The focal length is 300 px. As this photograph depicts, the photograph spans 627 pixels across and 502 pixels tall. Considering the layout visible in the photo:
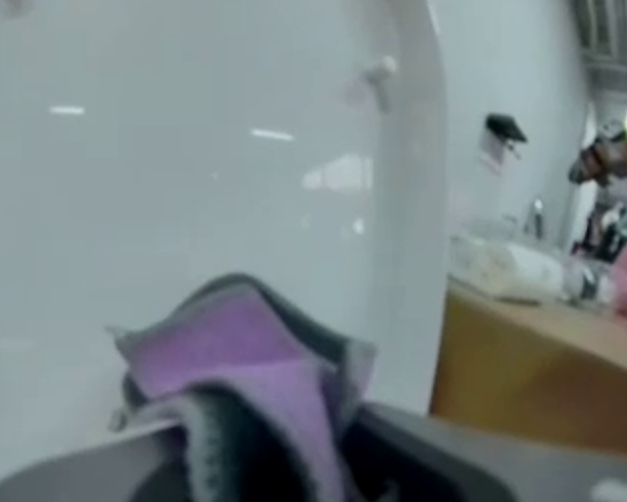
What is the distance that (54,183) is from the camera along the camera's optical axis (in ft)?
0.41

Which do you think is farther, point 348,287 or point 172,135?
point 348,287

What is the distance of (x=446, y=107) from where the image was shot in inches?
8.42

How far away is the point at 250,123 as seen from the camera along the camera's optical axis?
0.18 metres

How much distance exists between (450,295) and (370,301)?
0.09m

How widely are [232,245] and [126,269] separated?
0.06 metres

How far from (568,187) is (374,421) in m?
3.36

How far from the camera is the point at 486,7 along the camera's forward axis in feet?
2.59

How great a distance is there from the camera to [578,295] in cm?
36.5

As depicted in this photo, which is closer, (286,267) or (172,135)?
(172,135)

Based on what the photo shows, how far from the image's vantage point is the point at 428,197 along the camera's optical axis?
0.23 meters

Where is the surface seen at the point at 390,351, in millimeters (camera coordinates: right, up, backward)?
(68, -89, -254)

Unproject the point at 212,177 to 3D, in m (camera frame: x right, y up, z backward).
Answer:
(-0.059, 0.044, -0.170)

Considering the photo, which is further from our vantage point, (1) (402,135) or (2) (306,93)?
(1) (402,135)

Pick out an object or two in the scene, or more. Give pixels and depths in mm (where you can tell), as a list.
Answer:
- cloth (248,415)
- raised white oval toilet lid (170,103): 149 mm

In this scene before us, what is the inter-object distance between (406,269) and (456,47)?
2.860 feet

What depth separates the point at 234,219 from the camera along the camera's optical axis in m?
0.18

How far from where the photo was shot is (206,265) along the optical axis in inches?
6.88
